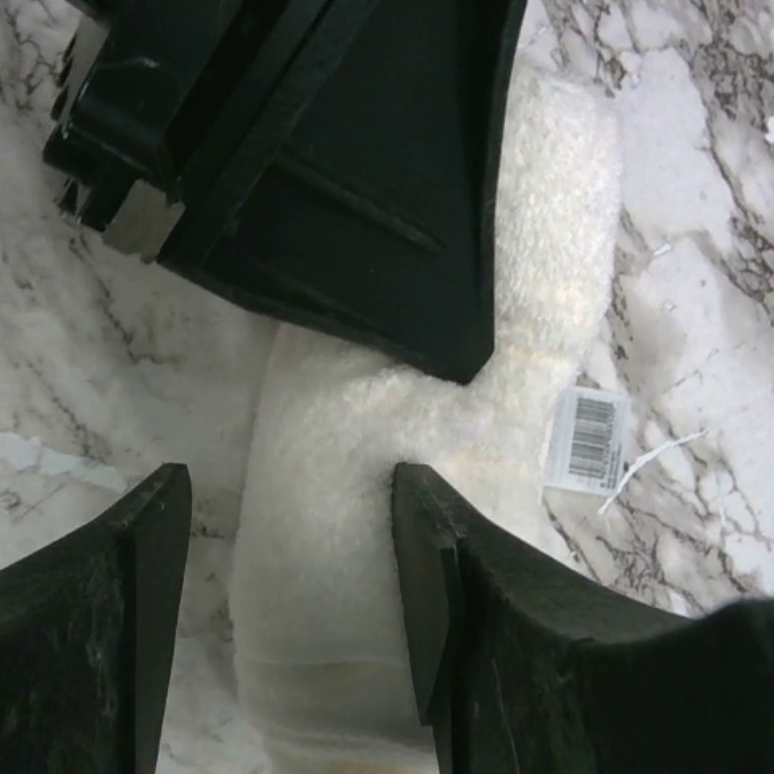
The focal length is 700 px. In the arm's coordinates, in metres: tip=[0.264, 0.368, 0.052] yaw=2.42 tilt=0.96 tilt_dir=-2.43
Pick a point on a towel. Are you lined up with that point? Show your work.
Towel: pixel (362, 415)
Where the gripper would land, going straight down: (294, 477)
Offset right in the image ≈ 0.014 m
Offset up in the image ≈ 0.013 m
Image right, in the arm's axes = (cos(yaw), sin(yaw)) = (cos(2.42), sin(2.42)) = (-0.751, 0.661)
Image up, in the arm's axes = (-sin(yaw), cos(yaw)) = (-0.661, -0.751)
Move = offset right · image right + offset up · image up = 0.014 · (-0.751, 0.661) + 0.013 · (-0.661, -0.751) = (-0.019, -0.001) m
Goal = tip + move = (0.264, 0.368) + (-0.019, -0.001) = (0.245, 0.367) m
Length of the move = √((-0.019)² + (-0.001)²) = 0.019 m
Lined up (within 0.02 m)? 0.019 < 0.02, so yes
